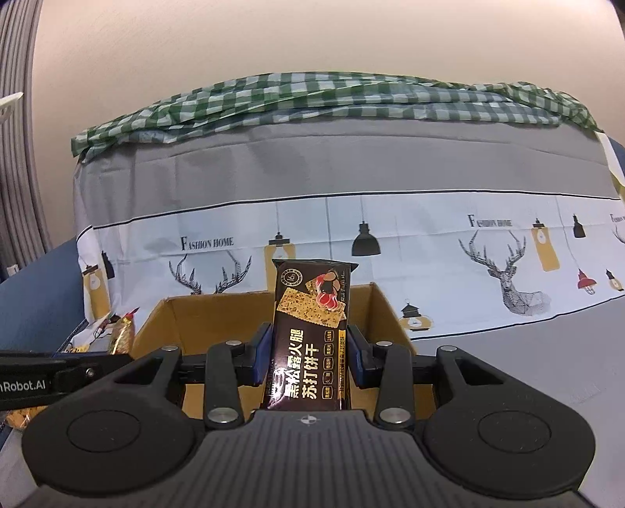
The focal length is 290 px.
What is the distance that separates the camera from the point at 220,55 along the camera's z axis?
62.7cm

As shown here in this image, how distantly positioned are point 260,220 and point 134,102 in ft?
1.875

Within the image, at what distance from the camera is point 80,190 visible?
0.510 meters

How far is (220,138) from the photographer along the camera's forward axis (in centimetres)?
55.4

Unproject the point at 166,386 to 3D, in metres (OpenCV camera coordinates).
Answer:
(-0.038, 0.034, 0.067)

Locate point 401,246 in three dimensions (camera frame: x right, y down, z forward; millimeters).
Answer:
(183, -29, 560)

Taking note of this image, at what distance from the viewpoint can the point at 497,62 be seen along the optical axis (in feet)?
2.047

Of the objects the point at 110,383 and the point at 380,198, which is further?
the point at 380,198

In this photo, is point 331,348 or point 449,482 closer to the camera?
point 449,482

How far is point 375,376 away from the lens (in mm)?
91

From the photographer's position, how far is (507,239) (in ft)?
1.781

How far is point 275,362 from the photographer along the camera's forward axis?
12.7cm

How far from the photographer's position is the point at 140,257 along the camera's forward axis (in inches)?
22.77

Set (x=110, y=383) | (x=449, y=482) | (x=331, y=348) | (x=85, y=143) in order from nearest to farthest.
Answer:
1. (x=449, y=482)
2. (x=110, y=383)
3. (x=331, y=348)
4. (x=85, y=143)

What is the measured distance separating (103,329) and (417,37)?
1.093 meters

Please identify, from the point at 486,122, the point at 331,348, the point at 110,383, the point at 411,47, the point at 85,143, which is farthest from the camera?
the point at 411,47

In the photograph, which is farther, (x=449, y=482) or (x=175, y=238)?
(x=175, y=238)

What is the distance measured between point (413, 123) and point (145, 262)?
666 millimetres

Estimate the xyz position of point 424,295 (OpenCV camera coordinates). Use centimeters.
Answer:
(22.2, 6.5, 52.8)

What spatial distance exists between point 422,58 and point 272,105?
48.3 cm

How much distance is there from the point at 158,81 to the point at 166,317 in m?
0.695

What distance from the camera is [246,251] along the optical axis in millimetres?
571

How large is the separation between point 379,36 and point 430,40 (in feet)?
0.524
